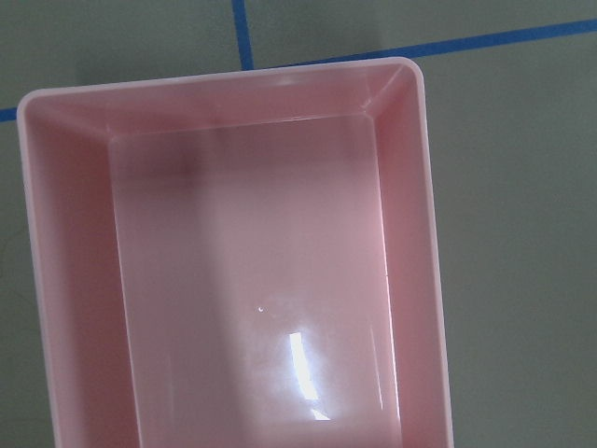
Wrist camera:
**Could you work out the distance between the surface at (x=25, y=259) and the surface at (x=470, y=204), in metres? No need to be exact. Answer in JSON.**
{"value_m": 0.38}

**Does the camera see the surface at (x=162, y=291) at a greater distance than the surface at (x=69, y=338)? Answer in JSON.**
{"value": true}

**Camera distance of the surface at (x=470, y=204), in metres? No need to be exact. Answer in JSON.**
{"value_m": 0.37}

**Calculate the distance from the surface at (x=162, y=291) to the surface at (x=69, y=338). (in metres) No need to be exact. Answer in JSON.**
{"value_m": 0.09}

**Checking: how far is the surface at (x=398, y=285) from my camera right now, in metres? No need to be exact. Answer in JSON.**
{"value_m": 0.34}

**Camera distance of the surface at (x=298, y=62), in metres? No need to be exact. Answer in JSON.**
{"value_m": 0.36}

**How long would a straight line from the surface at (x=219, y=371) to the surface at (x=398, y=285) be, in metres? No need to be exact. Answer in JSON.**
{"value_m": 0.17}

